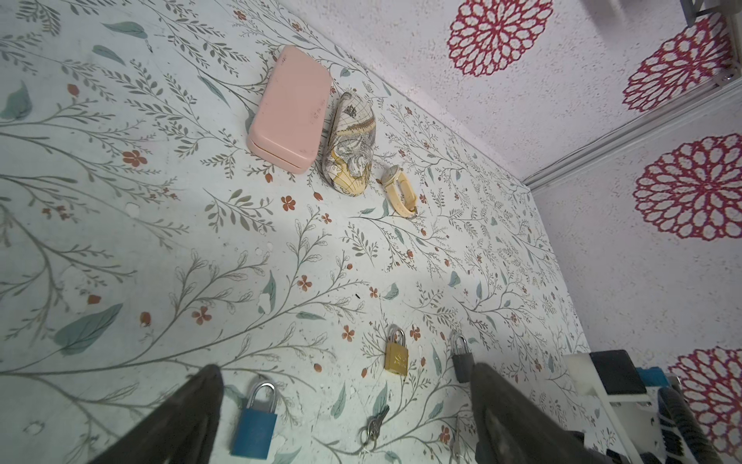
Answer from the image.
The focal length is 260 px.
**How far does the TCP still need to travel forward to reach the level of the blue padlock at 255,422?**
4.2 centimeters.

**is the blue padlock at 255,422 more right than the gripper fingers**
No.

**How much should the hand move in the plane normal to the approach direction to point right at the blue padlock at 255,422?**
6.2 centimeters left and 10.0 centimeters down.

